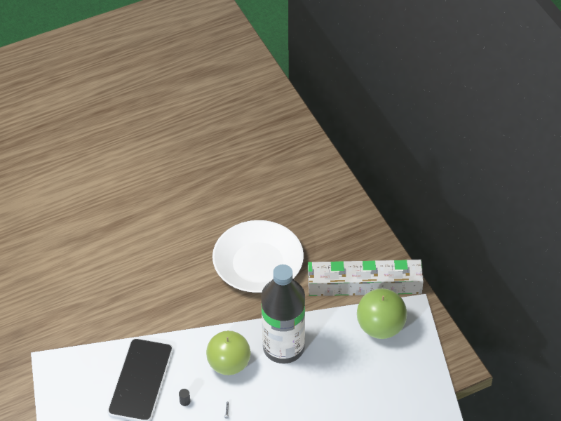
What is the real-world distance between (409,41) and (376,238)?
1.172ft

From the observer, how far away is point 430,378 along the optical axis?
2.41 metres

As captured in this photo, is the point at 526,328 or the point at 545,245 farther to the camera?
the point at 526,328

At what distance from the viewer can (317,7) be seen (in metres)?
3.03

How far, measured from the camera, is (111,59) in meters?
2.87

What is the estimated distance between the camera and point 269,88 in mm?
2821

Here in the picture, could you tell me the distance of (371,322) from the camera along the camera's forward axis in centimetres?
241.1

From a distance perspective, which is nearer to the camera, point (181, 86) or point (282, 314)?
point (282, 314)

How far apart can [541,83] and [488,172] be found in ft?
1.04

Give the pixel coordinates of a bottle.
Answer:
(283, 316)

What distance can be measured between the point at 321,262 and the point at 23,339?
50.6 cm

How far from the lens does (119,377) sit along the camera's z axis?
240.6 centimetres

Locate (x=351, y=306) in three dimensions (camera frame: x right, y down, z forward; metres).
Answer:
(0.118, 0.159, 2.500)

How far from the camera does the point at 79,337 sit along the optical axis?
2.47 metres

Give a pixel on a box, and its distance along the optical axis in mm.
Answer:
(364,277), 2495 mm

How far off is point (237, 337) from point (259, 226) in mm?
268

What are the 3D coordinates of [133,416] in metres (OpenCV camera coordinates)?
(-0.229, 0.321, 2.361)

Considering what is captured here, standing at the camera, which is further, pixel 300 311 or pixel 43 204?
pixel 43 204

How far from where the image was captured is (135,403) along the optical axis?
7.793 feet
